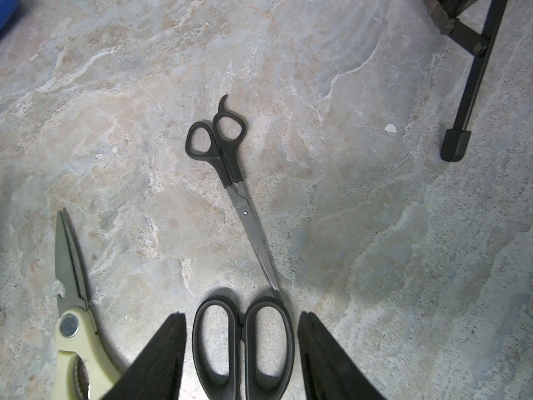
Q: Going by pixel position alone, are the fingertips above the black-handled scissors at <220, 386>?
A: Yes.
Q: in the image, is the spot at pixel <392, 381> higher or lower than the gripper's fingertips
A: In the image, the spot at pixel <392, 381> appears lower than the gripper's fingertips.
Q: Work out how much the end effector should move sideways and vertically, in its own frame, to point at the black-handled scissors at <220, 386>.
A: Shift 1.3 cm to the left and 9.2 cm down.
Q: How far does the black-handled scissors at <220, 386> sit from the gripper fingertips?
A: Around 9.5 cm, I'd say.
